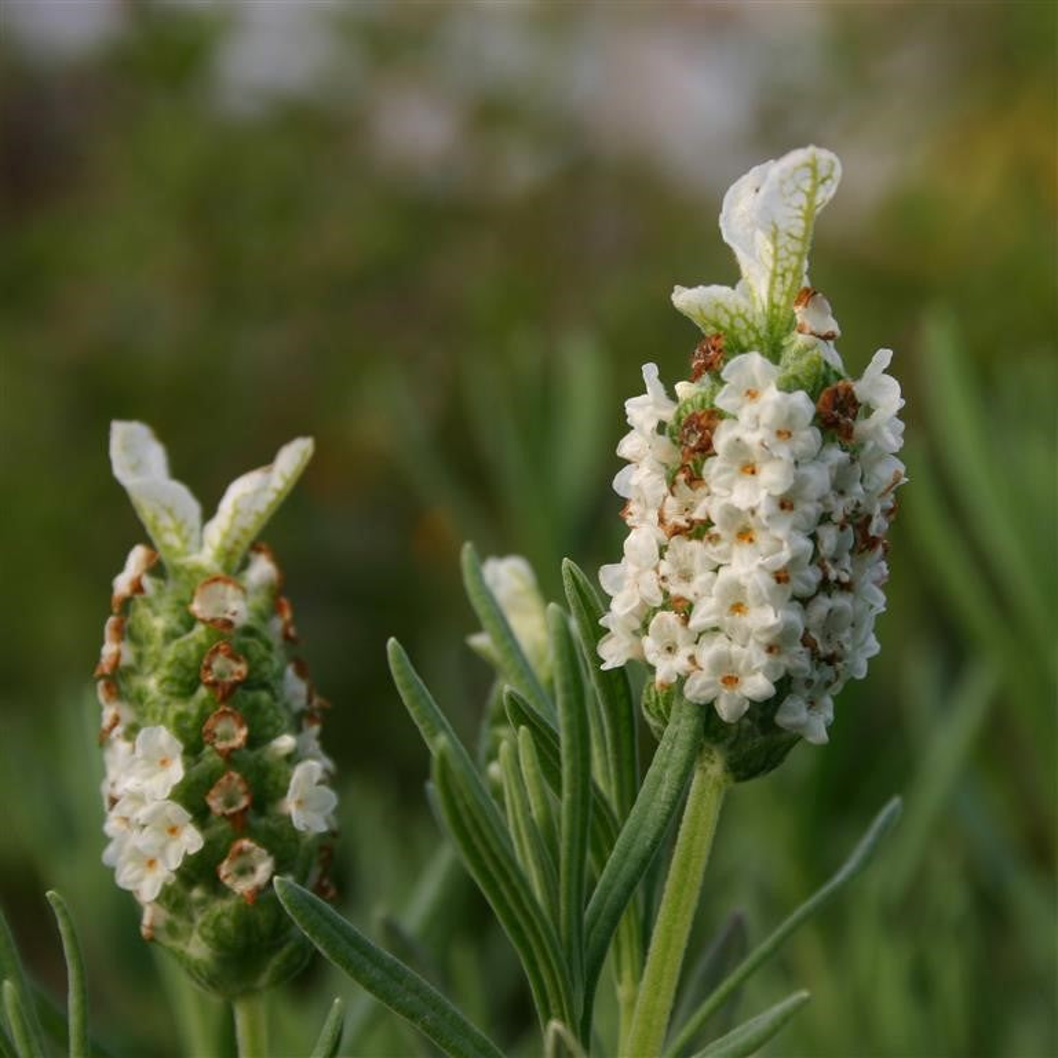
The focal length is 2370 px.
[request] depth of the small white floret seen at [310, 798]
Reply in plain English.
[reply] The small white floret seen at [310, 798] has a depth from the camera of 7.7 in.
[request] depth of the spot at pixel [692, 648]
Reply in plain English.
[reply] The spot at pixel [692, 648] has a depth from the camera of 7.1 in.
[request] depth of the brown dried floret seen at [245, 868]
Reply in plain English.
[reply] The brown dried floret seen at [245, 868] has a depth from the camera of 7.8 in.
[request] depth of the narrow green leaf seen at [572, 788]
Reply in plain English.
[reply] The narrow green leaf seen at [572, 788] has a depth from the camera of 7.3 in.
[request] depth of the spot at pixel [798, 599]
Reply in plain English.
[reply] The spot at pixel [798, 599] has a depth from the camera of 7.0 in.
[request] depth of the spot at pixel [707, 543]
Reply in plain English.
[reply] The spot at pixel [707, 543] has a depth from the camera of 7.0 in.
